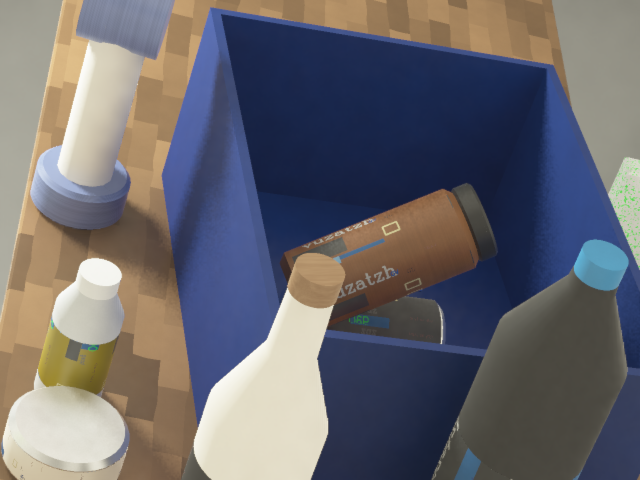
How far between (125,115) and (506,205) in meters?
0.358

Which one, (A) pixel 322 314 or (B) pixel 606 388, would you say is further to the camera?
(B) pixel 606 388

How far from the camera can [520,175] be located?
1.765m

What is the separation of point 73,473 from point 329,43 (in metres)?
0.466

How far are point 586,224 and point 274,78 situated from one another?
11.32 inches

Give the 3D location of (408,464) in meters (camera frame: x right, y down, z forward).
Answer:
(0.062, 0.157, 1.449)

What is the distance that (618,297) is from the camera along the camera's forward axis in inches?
60.80

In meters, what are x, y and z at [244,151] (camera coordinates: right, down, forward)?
(-0.055, -0.065, 1.511)

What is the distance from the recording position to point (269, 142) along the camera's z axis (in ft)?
5.725

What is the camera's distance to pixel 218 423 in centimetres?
123.8

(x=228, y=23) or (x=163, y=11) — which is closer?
(x=163, y=11)

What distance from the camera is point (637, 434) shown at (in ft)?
4.801

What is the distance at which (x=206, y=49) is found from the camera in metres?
1.656

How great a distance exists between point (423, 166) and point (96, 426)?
0.468 meters

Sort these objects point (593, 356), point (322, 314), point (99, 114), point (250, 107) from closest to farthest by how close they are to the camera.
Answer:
point (322, 314) → point (593, 356) → point (99, 114) → point (250, 107)

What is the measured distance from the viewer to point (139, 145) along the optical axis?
178.6cm

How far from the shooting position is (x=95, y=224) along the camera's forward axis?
1664mm
